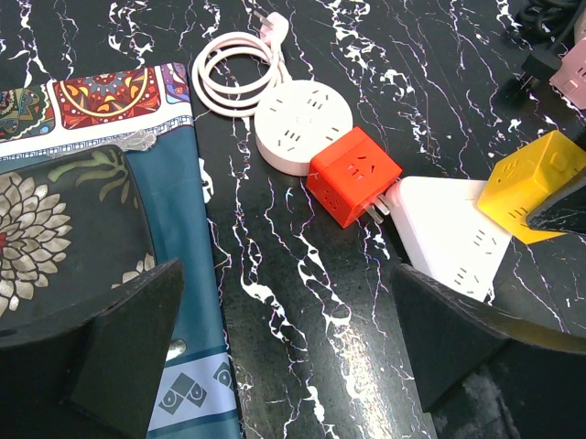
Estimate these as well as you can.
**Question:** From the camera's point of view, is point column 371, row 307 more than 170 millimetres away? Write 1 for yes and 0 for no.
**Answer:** 1

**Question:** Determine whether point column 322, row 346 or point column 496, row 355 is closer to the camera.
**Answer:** Point column 496, row 355.

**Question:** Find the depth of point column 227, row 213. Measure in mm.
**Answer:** About 355 millimetres.

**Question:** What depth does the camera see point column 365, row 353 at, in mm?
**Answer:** About 315 millimetres.

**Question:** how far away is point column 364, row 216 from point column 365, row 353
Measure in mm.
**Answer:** About 130 millimetres.

